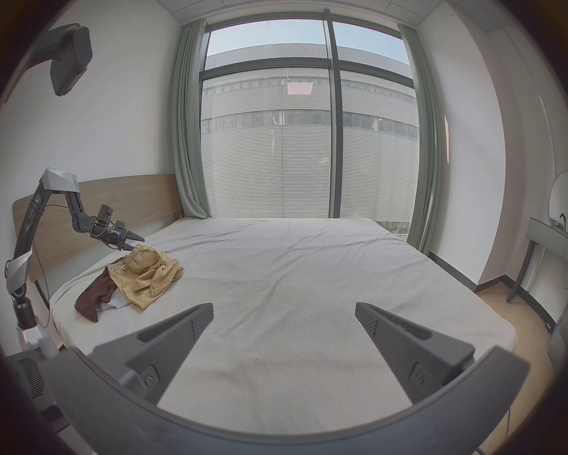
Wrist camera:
Question: Is point [186, 166] nearer the camera than point [311, 279] is? (yes/no)
Answer: No

Question: Depth reading at point [252, 184] in feet?
Answer: Approximately 5.0 ft

Question: From the camera's viewpoint, is point [174, 124] closer in than point [223, 112]? (yes/no)
Answer: Yes

Question: Please report the distance between the lens and point [198, 163]. Measure in feet.
Answer: Approximately 4.3 ft

